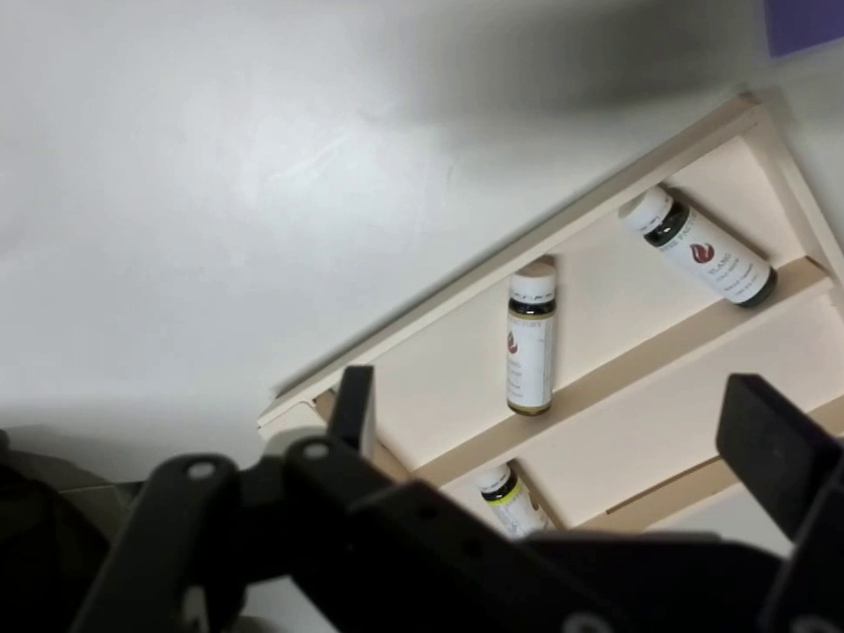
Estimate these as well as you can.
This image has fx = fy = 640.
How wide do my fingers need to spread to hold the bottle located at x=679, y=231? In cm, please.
2.2 cm
